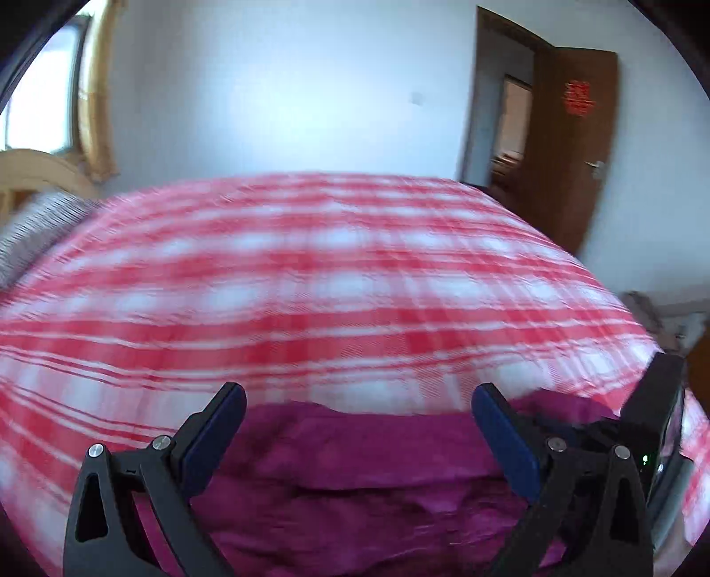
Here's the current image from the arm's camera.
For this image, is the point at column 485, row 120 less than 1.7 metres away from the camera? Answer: No
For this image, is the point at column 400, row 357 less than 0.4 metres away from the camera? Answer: Yes
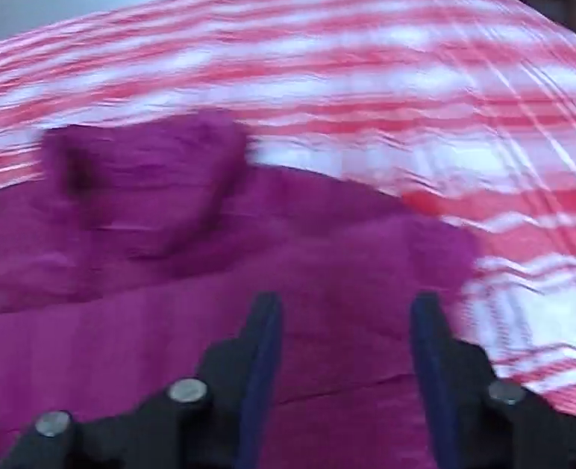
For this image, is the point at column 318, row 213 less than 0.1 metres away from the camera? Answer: No
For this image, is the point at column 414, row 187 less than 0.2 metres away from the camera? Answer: No
